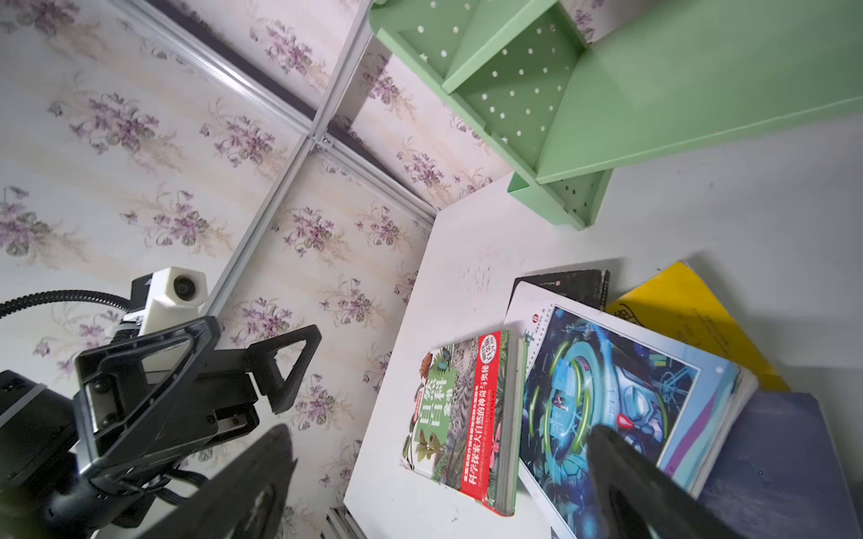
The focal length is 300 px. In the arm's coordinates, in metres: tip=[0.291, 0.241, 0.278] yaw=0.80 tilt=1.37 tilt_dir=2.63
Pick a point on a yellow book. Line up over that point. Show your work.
Yellow book: pixel (672, 304)
Going straight down, the gripper lands at: (736, 528)
Error right in the image ~ 0.044 m (as if seen from straight overhead; perspective puts the point's pixel left of the landing spot)
Error up in the image ~ 0.154 m
Image right, in the arm's axes = (cos(yaw), sin(yaw)) = (cos(0.80), sin(0.80)) = (0.697, 0.717)
Image up, in the arm's axes = (-sin(yaw), cos(yaw)) = (-0.717, 0.697)
Move = error right * image right + error up * image up = 0.044 * (0.697, 0.717) + 0.154 * (-0.717, 0.697) = (-0.080, 0.139) m
Goal = tip + move = (0.291, 0.241) + (-0.080, 0.139) = (0.211, 0.380) m
Length of the move = sqrt((-0.080)**2 + 0.139**2) = 0.160 m
Lined up to begin with (within 0.02 m)? 0.160 >= 0.02, so no
